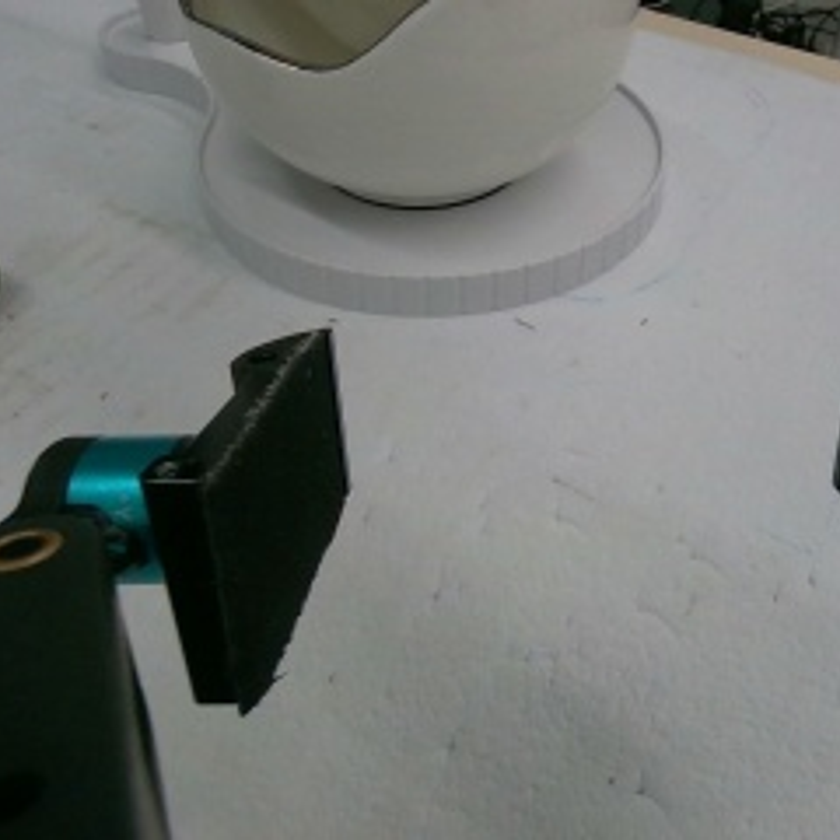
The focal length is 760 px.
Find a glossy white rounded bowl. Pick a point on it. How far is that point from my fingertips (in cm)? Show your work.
Where the fingertips would meet: pixel (591, 463), depth ≈ 11.2 cm
Glossy white rounded bowl: pixel (425, 99), depth ≈ 19.1 cm
Ahead = object depth − fingertip depth = 19.1 − 11.2 = 7.9 cm
Right of the fingertips ≈ -3.5 cm
Down from the fingertips ≈ -8.7 cm
Distance = √(ahead² + right² + down²) = √(7.9² + (-3.5)² + (-8.7)²) = 12.3 cm
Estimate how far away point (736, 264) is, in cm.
25.7
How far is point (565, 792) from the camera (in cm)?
14.6
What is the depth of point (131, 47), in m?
0.314
